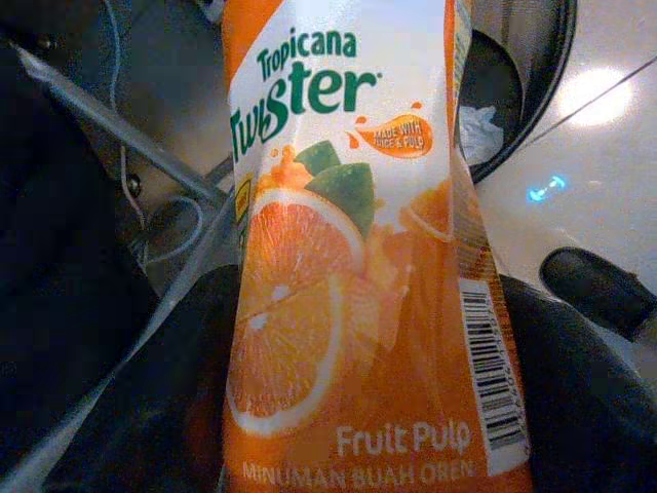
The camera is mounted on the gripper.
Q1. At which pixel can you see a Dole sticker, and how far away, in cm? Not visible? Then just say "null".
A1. null

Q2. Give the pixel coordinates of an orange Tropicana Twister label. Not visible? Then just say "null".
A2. (359, 267)

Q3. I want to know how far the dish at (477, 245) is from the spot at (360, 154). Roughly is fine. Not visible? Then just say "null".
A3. null

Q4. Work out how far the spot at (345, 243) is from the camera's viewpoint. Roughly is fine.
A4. 6 cm.

